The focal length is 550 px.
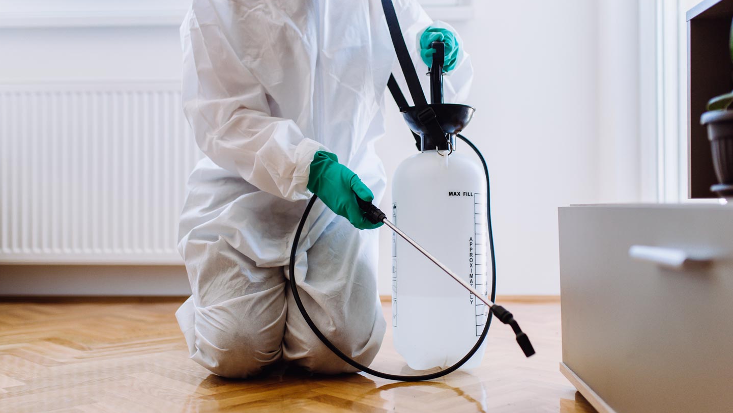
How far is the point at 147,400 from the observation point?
859mm

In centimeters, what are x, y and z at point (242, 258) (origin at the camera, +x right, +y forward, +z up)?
(-23, 103, -10)

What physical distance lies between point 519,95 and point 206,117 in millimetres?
1263

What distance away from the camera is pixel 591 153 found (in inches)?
75.9

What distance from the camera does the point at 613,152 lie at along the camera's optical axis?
183 cm

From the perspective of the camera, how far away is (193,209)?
44.0 inches

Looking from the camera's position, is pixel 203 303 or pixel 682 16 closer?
pixel 203 303

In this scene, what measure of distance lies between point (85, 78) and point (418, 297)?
63.3 inches

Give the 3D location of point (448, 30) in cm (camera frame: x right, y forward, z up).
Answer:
(16, 110, 35)

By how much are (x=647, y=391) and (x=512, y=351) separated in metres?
0.60

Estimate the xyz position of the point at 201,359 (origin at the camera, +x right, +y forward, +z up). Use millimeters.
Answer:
(-294, 984, -273)

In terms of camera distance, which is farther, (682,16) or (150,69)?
(150,69)

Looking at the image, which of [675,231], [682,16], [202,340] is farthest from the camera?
[682,16]

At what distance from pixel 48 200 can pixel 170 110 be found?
1.78ft

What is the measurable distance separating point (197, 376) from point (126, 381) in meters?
0.12

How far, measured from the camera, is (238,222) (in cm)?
102

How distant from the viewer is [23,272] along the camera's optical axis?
2087 millimetres

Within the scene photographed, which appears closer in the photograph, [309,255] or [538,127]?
[309,255]

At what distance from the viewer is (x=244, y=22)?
1.03m

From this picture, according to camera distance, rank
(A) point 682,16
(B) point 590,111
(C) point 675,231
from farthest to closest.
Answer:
(B) point 590,111, (A) point 682,16, (C) point 675,231

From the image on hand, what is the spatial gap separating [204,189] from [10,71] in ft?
4.70

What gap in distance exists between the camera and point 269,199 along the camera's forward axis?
3.55 ft

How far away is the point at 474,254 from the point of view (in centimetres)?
99
